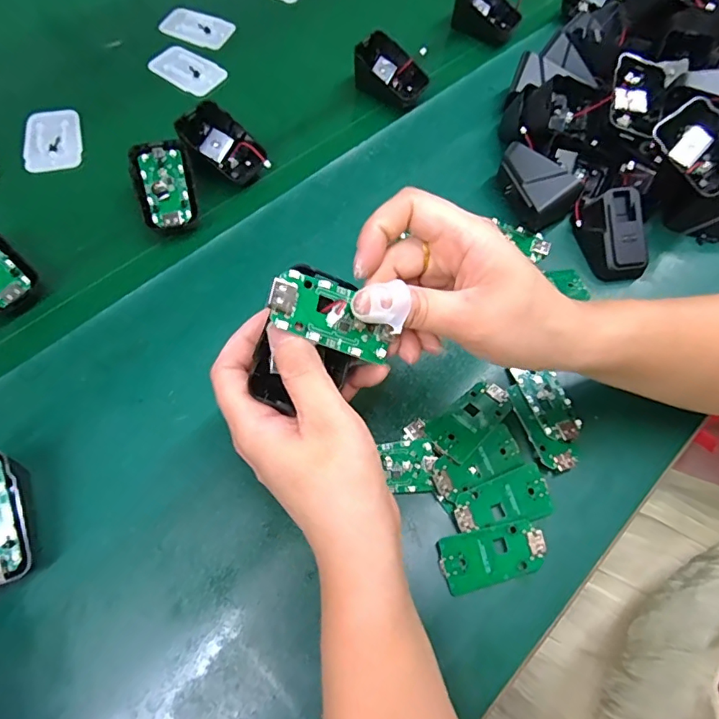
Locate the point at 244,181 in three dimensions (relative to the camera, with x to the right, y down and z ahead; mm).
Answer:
(-95, -147, 409)

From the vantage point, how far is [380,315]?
8.99 inches

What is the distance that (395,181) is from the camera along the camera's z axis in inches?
16.87

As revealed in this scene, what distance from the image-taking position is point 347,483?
0.201 metres

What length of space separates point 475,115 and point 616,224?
0.180 m

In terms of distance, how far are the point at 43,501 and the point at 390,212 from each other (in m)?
0.263

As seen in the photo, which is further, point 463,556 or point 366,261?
point 463,556

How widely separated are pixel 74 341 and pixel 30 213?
0.142 meters

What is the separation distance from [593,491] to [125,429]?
12.05 inches

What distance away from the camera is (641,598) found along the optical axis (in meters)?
0.294

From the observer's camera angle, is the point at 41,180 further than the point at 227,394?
Yes

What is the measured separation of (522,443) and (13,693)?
31.6 centimetres

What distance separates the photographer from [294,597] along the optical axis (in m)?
0.278

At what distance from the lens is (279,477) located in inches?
8.16

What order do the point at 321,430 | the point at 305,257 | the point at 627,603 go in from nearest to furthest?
1. the point at 321,430
2. the point at 627,603
3. the point at 305,257

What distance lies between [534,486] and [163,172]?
1.161 feet

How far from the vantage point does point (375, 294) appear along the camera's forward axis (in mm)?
227

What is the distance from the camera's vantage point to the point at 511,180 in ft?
1.303

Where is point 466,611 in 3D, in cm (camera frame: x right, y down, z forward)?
(6.2, 14.6, 28.6)

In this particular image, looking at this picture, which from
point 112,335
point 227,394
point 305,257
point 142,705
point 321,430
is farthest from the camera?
point 305,257

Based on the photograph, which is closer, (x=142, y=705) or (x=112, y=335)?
(x=142, y=705)

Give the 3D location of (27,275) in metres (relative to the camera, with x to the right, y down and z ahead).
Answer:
(-0.235, -0.059, 0.349)

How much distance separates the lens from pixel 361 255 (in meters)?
0.232
